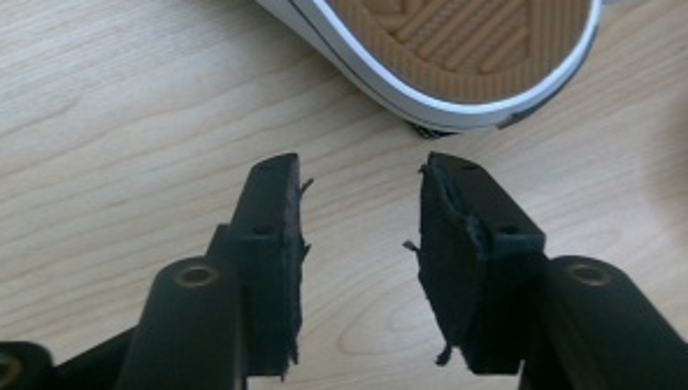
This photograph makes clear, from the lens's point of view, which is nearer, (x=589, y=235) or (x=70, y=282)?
(x=70, y=282)

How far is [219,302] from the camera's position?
72 mm

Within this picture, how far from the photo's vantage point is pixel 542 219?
21.0 cm

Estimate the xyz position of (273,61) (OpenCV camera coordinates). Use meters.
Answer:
(-0.028, -0.053, 0.201)

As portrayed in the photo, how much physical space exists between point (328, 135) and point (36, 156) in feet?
0.37

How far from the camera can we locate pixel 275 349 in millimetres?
87

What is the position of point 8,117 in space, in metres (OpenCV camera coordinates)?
(-0.130, -0.030, 0.191)

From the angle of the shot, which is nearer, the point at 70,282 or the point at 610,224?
the point at 70,282

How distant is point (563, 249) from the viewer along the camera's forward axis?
211mm

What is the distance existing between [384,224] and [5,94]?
0.512 feet

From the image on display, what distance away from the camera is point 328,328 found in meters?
0.20

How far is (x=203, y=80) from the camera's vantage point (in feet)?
0.65

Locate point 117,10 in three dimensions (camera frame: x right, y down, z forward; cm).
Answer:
(-8.9, -7.2, 19.6)

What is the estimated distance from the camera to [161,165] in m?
0.20

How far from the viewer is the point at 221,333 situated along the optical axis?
0.215 feet

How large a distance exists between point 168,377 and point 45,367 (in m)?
0.02

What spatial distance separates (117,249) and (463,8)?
0.495 feet

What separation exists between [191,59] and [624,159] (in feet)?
0.60

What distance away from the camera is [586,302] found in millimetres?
71

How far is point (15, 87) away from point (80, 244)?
2.60 inches
